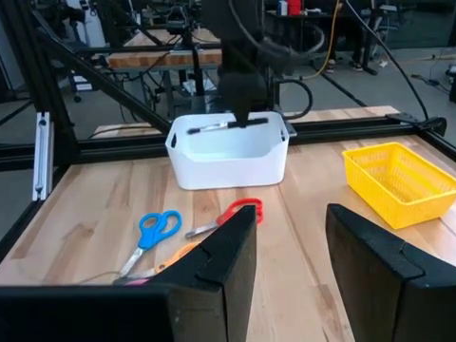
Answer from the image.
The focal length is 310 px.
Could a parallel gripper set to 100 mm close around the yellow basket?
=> No
